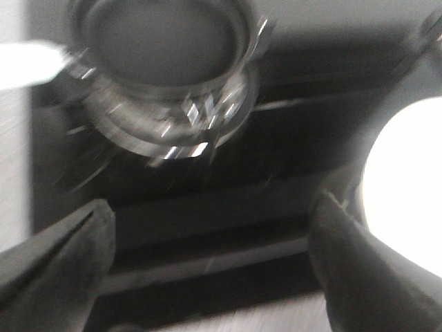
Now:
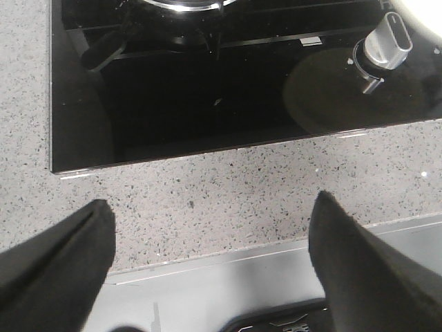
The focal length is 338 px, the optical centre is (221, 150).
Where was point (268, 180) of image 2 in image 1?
out of view
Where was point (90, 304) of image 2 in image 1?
on the gripper
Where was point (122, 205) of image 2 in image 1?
out of view
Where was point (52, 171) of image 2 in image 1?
out of view
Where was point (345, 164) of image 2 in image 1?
hidden
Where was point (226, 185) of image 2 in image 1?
out of view
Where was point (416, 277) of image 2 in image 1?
on the gripper
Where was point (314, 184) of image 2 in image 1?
out of view
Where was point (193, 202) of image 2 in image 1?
out of view
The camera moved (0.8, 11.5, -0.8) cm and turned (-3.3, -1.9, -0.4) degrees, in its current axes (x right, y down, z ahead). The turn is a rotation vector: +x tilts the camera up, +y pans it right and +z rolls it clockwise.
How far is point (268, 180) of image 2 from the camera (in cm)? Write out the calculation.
Same point in image 1: out of view, so can't triangulate
Estimated depth: about 29.1 cm
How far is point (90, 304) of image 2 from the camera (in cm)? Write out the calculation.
Same point in image 1: it moves with the camera, so can't triangulate
Estimated depth: about 9.3 cm
